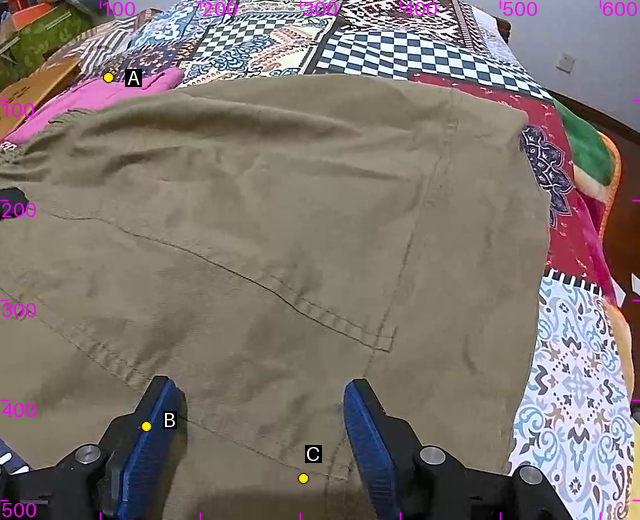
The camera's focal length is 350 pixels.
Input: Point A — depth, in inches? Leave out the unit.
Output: 18.0
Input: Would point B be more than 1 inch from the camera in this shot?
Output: Yes.
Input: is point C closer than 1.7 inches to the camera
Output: No.
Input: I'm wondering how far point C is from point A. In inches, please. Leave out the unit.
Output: 24.6
